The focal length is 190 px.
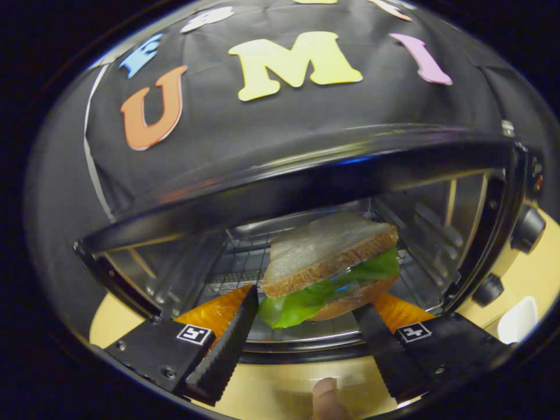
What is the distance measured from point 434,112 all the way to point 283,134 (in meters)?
0.50

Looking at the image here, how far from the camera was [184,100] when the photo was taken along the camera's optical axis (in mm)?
390

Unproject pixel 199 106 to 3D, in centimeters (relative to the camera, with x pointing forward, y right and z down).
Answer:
(40.2, -22.7, -31.6)

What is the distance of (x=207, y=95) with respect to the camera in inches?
15.29

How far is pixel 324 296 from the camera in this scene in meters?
0.11

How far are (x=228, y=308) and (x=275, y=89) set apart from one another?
0.50 metres

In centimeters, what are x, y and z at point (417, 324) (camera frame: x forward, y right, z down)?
(6.0, 6.9, 6.8)

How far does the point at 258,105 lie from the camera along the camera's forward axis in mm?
397

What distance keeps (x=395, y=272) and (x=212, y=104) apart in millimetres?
536

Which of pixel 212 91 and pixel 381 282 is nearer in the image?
pixel 381 282

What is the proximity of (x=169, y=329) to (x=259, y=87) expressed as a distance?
1.711 feet

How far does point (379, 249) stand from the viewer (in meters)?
0.10

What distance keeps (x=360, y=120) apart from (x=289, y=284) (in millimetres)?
491

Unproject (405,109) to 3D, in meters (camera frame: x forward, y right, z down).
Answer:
(0.377, 0.348, -0.337)

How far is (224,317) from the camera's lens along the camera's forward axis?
3.88 inches

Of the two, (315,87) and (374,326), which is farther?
(315,87)

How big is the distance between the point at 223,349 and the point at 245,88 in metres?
0.53

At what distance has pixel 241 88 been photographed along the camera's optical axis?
1.255ft

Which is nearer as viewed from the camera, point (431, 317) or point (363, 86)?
point (431, 317)

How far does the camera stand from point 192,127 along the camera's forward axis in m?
0.42

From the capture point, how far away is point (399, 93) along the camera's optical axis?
357 mm
